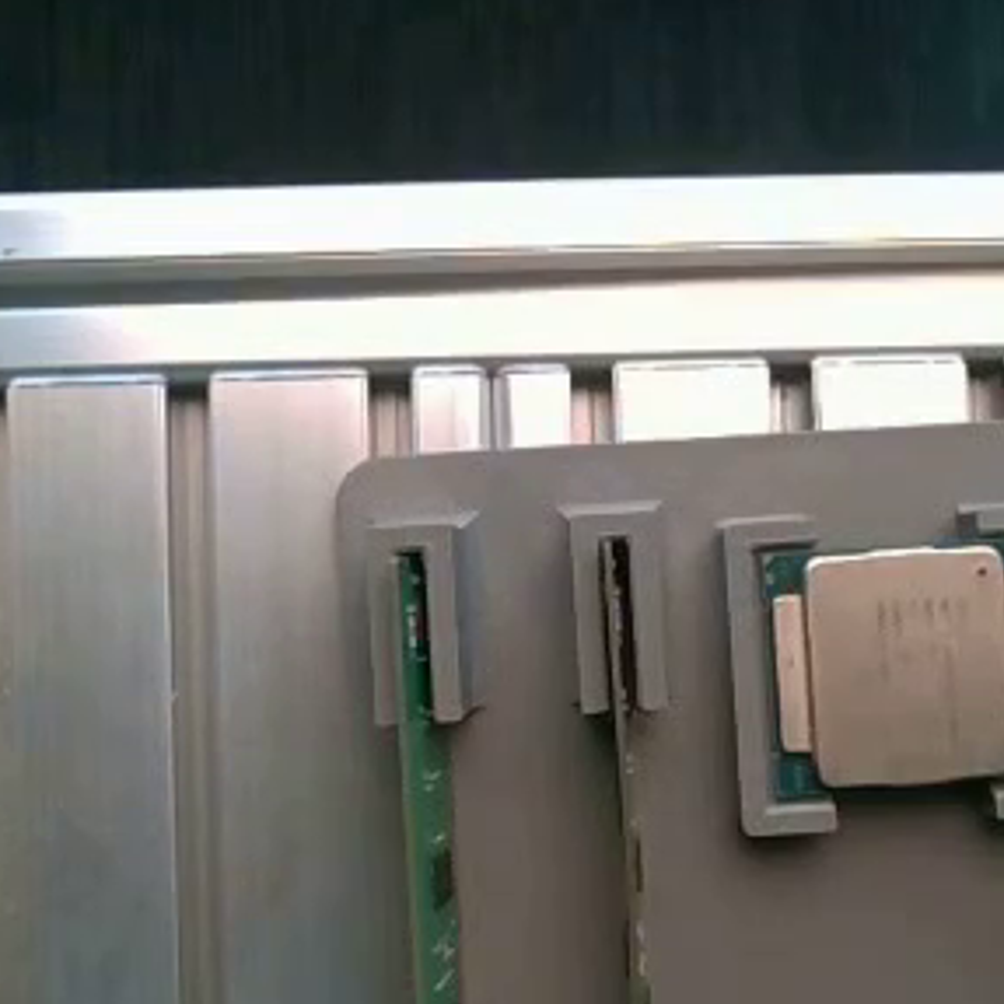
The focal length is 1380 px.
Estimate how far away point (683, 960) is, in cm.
26.3
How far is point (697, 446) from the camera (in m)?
0.269
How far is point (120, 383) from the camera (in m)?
0.271
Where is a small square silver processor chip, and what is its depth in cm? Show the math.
Position in the image: (911, 641)
Edges: (904, 550), (917, 780)
Size in the image = sqrt((917 - 904)^2 + (780 - 550)^2) = 230 px
Real size ≈ 4.2 cm
Distance = focal length * real size / size in the image = 1380 * 4.2 / 230 = 25.2 cm
